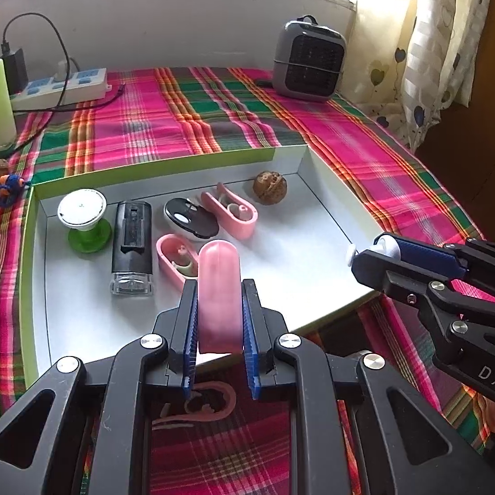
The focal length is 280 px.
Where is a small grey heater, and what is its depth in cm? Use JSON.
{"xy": [308, 52], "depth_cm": 35.4}
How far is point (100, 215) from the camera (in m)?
0.162
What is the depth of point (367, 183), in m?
0.279
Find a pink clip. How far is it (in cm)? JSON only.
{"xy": [237, 215], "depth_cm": 20.6}
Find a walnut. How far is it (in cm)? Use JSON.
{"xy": [269, 185], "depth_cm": 21.6}
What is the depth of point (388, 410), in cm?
4.5
